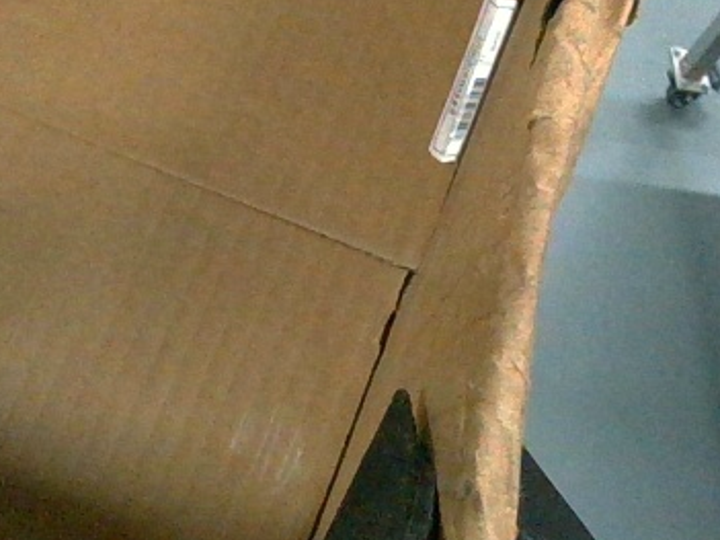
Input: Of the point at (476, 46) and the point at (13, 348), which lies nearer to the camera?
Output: The point at (13, 348)
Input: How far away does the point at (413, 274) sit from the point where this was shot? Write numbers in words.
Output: Twenty-five centimetres
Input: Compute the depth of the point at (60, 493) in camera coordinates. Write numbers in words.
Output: Twenty-three centimetres
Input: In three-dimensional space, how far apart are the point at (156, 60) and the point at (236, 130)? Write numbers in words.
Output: Four centimetres
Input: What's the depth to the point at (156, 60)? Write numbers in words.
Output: Twenty-eight centimetres
